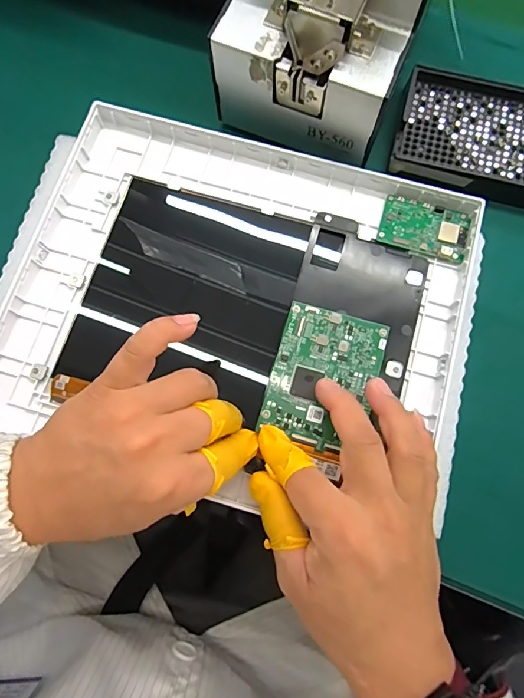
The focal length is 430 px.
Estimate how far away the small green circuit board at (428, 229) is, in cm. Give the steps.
Edges: (381, 218), (467, 240)
Actual size ≈ 6.6 cm
Size in pixels = √((467 − 381)² + (240 − 218)²) = 89 px
Depth = focal length × actual size / size in pixels = 430 × 6.6 / 89 = 31.9 cm
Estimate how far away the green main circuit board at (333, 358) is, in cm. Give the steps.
Edges: (343, 314), (302, 444)
Actual size ≈ 9.2 cm
Size in pixels = √((343 − 302)² + (444 − 314)²) = 136 px
Depth = focal length × actual size / size in pixels = 430 × 9.2 / 136 = 29.1 cm
